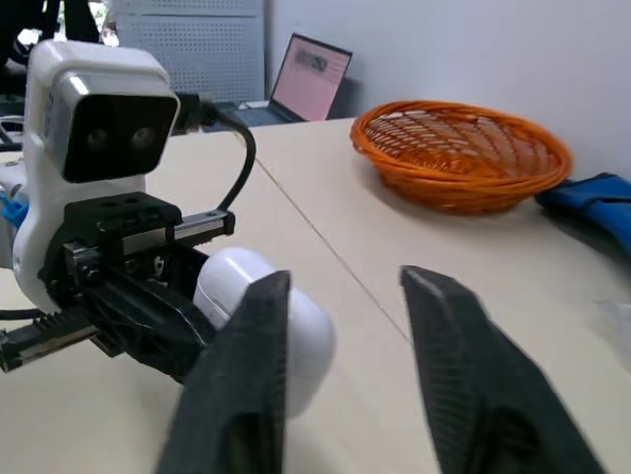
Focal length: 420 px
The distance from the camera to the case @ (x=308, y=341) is 10.8 cm.
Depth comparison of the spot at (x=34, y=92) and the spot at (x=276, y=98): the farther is the spot at (x=276, y=98).
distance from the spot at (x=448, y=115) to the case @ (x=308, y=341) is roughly 60.5 cm
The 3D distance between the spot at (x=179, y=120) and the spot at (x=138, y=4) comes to 131.4 cm.
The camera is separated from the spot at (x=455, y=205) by 48.9 cm.
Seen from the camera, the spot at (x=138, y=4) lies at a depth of 122.9 cm.
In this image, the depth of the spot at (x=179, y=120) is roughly 18.1 cm.
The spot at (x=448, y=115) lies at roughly 63.6 cm from the camera.
